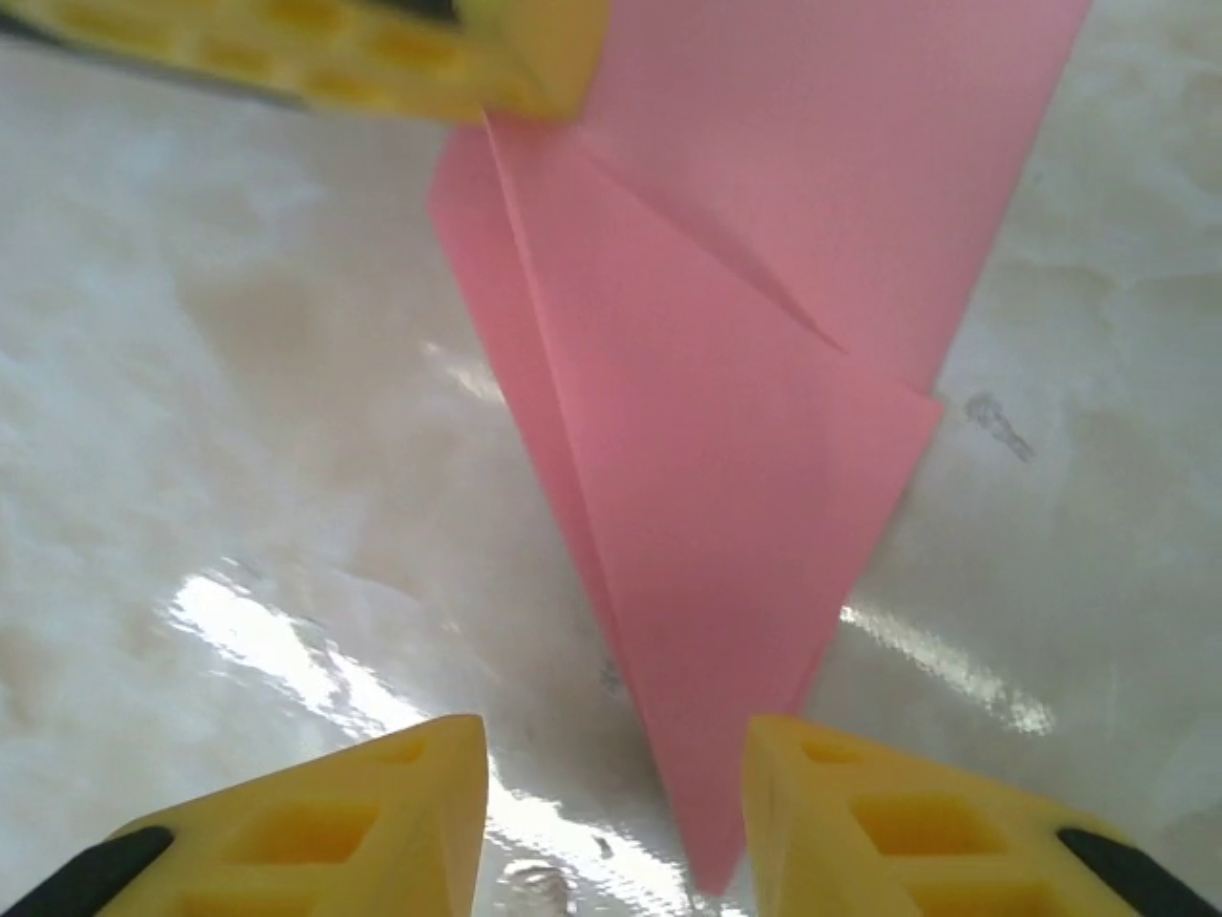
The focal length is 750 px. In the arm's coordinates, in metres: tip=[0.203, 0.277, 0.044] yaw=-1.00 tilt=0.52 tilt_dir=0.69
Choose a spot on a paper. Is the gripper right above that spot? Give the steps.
Paper: at (739, 453)
Going straight down, the gripper lands at: (628, 686)
Offset right in the picture ≈ 0.020 m
Offset up in the picture ≈ 0.040 m
Picture right, in the arm's axes = (cos(yaw), sin(yaw)) = (cos(-1.00), sin(-1.00)) = (0.540, -0.841)
Picture up, in the arm's axes = (-sin(yaw), cos(yaw)) = (0.841, 0.540)
Move = offset right × picture right + offset up × picture up = 0.020 × (0.540, -0.841) + 0.040 × (0.841, 0.540) = (0.044, 0.005) m
Target = tip + move = (0.203, 0.277) + (0.044, 0.005) = (0.247, 0.282) m
Distance to move = √(0.044² + 0.005²) = 0.044 m
Lined up (within 0.02 m)? 0.044 ≥ 0.02, so no
